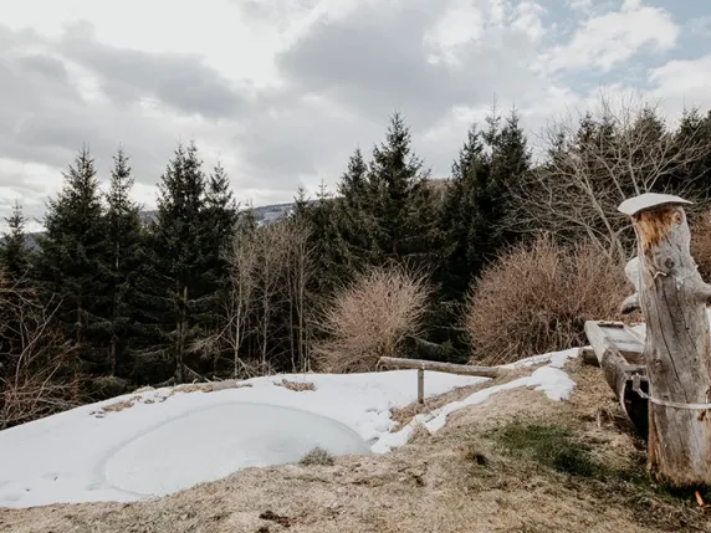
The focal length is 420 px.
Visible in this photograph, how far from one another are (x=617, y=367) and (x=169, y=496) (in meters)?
3.94

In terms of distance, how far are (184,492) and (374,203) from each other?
48.8 ft

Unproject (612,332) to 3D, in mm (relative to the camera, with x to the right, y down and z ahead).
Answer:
(3149, 798, 5289)

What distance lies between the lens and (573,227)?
1630 cm

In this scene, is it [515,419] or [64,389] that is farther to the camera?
[64,389]

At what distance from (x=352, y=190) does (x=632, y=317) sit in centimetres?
1367

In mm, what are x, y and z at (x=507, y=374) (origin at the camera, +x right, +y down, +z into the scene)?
(2609, 1839, 7378)

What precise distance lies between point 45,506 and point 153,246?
53.5 ft

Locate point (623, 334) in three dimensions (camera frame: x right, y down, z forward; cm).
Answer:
(323, 81, 520)

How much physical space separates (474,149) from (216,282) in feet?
47.4

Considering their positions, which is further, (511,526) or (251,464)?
(251,464)

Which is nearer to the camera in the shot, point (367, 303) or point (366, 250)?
point (367, 303)

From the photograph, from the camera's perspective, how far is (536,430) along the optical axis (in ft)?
14.1

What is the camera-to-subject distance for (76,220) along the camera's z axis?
18038mm

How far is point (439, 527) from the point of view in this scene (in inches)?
109

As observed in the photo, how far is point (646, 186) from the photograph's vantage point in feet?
52.4

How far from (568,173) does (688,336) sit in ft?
52.3

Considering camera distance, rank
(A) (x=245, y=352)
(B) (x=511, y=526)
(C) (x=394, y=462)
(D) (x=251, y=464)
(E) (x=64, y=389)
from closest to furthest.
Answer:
(B) (x=511, y=526), (C) (x=394, y=462), (D) (x=251, y=464), (E) (x=64, y=389), (A) (x=245, y=352)

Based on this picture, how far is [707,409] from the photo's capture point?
282 cm

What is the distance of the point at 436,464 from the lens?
12.5 ft

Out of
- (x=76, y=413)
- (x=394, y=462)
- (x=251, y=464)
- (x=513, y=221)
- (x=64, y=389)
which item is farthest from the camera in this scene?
(x=513, y=221)

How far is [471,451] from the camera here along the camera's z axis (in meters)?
3.85

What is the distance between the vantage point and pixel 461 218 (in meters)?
18.5
